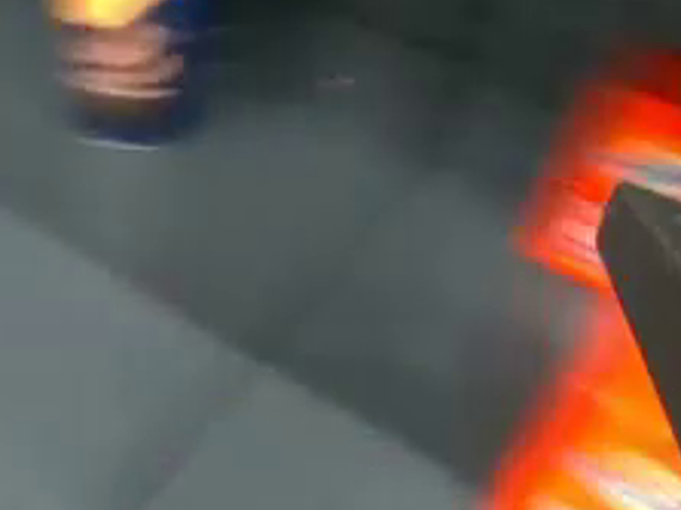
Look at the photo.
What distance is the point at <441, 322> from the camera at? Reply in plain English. The point at <441, 322> has a depth from the camera of 16.8 inches.
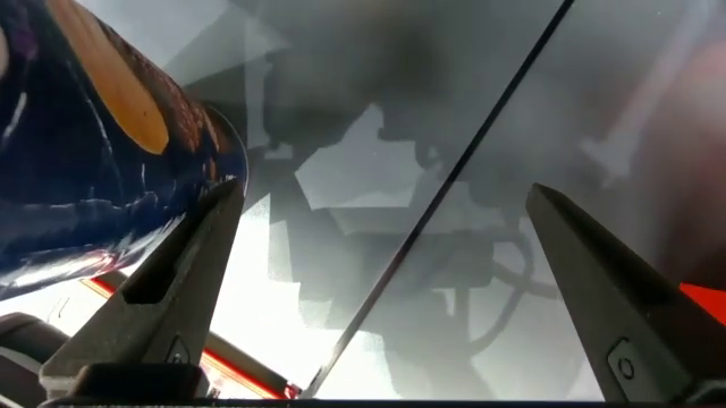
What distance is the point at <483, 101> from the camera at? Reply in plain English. The point at <483, 101> has a depth from the camera of 7.4 inches.
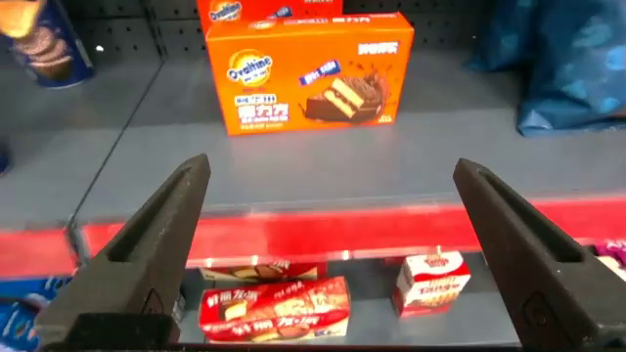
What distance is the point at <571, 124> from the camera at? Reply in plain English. The point at <571, 124> has a depth from the camera of 11.9 inches.
